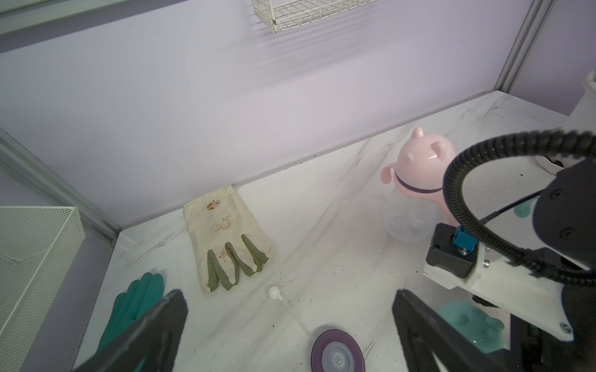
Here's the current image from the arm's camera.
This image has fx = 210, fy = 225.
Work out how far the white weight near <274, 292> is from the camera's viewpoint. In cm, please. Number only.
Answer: 34.0
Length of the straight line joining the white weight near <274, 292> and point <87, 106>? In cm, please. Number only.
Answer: 45.9
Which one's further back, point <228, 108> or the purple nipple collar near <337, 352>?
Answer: point <228, 108>
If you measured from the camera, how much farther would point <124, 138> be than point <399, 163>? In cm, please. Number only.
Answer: 14.2
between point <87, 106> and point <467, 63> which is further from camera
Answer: point <467, 63>
